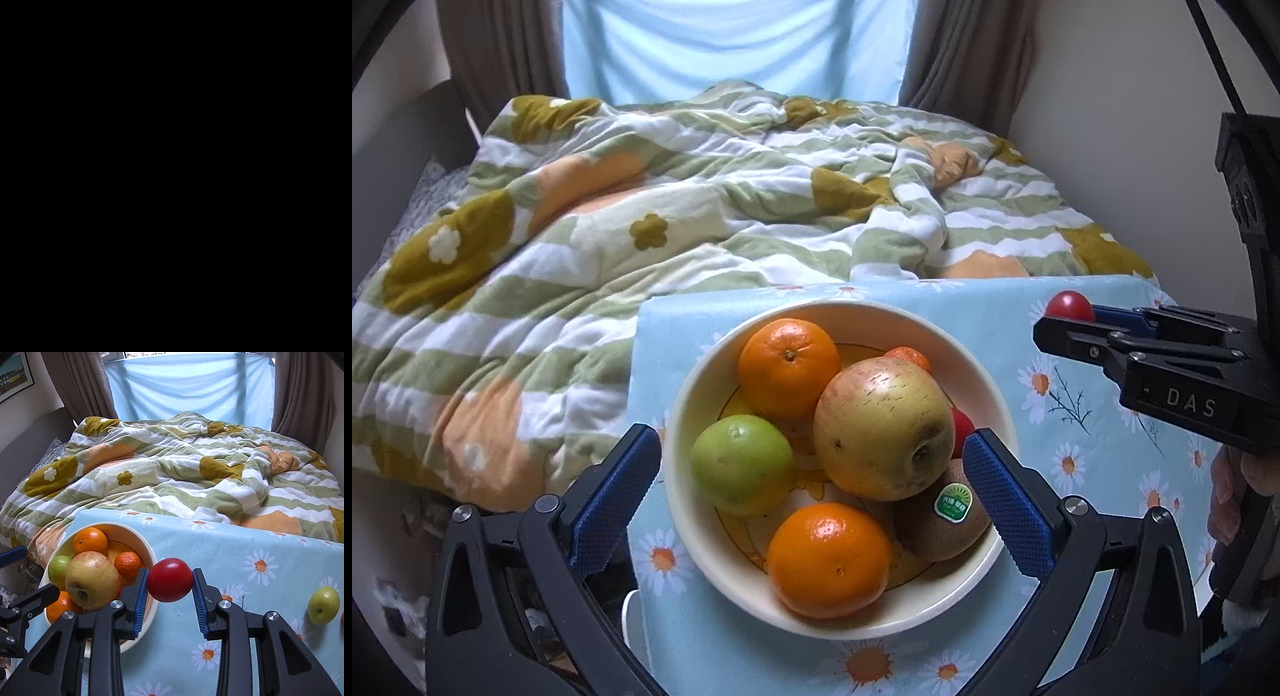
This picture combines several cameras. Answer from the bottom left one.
Checking: how far is the red tomato located at column 170, row 583 from the striped flowered quilt located at column 168, row 471? Tell me briefly. -> Roughly 0.57 meters in a straight line.
Which object lies further away from the lens, the striped flowered quilt located at column 168, row 471 or the red tomato located at column 170, row 583? Answer in a sentence. -> The striped flowered quilt is further.
How wide should I open the fingers to get around the red tomato located at column 170, row 583? Tell me briefly. -> Close to 0.03 meters.
i need the depth for the bowl located at column 151, row 556
Tell me briefly. -> Estimated at 0.20 meters.
